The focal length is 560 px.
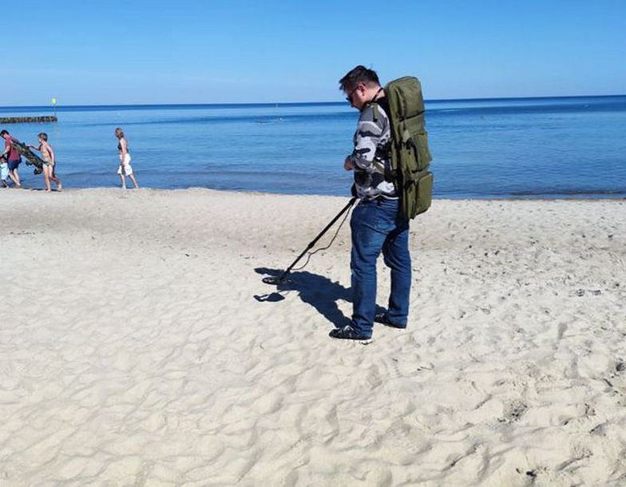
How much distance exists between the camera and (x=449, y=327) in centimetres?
512

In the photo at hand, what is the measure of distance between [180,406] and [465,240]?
250 inches

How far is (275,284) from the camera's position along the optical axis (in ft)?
22.2

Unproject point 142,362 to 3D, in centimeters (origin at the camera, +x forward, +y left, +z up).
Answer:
(478, 145, -102)

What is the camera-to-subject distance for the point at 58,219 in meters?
11.8

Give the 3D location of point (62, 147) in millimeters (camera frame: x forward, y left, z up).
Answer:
(37781, 16855, 6479)

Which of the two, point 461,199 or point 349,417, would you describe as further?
point 461,199

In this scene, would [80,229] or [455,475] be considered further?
[80,229]

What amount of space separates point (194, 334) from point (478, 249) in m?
4.92

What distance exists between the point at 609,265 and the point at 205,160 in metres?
24.3

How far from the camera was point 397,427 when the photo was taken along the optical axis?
361 centimetres

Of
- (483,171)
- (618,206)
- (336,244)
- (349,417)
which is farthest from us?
(483,171)

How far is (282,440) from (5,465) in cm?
174

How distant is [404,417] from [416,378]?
55 centimetres

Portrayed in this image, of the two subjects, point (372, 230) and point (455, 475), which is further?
point (372, 230)

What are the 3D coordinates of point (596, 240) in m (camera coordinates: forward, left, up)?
(8.55, -4.31, 0.04)

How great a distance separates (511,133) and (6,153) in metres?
36.2

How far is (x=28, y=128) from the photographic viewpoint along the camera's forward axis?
221 ft

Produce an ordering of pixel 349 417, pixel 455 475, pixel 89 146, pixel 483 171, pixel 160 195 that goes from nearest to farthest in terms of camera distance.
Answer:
pixel 455 475 → pixel 349 417 → pixel 160 195 → pixel 483 171 → pixel 89 146

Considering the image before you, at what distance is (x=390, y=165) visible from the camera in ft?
14.1

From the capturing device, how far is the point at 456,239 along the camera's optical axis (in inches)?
370

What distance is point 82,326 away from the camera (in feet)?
18.1

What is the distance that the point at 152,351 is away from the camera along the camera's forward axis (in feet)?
16.3
